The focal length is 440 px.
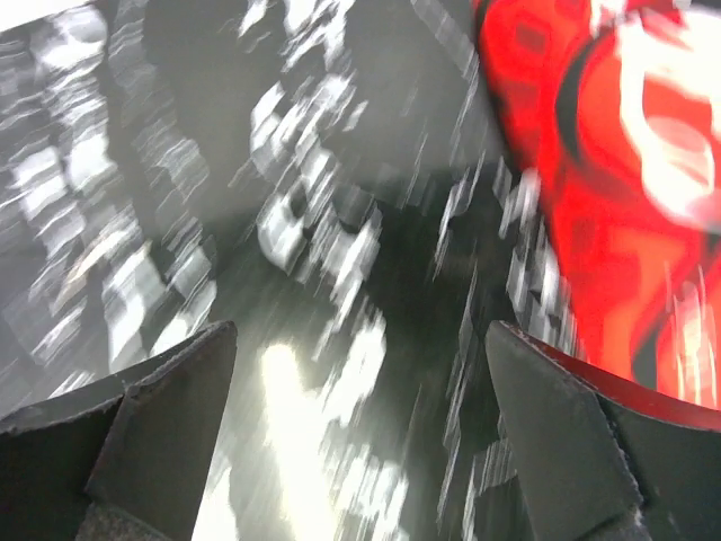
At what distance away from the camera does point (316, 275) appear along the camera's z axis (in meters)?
0.23

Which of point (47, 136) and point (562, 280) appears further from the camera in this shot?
point (47, 136)

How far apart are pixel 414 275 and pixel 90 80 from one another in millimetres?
207

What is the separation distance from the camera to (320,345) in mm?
227

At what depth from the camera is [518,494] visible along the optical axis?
214 millimetres

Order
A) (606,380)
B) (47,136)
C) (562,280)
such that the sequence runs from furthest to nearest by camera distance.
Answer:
(47,136), (562,280), (606,380)

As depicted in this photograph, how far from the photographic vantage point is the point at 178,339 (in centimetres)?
24.3

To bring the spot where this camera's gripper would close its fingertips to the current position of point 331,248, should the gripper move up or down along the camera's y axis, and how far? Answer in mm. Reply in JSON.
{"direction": "up", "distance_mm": 33}

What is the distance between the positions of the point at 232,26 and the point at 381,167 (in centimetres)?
10.6

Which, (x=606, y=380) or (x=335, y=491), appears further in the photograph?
(x=335, y=491)

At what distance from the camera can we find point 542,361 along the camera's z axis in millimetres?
105

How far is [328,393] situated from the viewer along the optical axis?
0.23 m

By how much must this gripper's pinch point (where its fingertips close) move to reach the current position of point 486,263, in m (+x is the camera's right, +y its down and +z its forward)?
(0.059, -0.025, 0.059)

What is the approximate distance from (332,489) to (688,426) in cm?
20.5

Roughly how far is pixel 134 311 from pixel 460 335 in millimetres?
179

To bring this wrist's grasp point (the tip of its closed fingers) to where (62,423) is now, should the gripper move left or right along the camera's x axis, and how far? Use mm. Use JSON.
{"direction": "left", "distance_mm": 45}

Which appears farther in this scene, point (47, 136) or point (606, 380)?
point (47, 136)

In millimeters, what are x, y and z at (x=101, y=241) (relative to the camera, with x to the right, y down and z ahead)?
(-148, -19, 247)

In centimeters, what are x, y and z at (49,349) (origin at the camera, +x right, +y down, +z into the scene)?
(-18.8, 4.4, 26.0)

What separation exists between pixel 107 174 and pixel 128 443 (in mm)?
208

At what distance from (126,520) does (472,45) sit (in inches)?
8.47

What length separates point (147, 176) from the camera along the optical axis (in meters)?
0.24

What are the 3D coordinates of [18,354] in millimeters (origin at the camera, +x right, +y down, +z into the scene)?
(-210, 48, 265)

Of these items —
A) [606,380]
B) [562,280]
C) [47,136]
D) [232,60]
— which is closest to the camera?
[606,380]

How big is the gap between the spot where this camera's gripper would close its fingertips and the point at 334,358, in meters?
0.08

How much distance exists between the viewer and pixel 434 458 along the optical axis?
22.1 cm

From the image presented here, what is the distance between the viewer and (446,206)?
21.0 cm
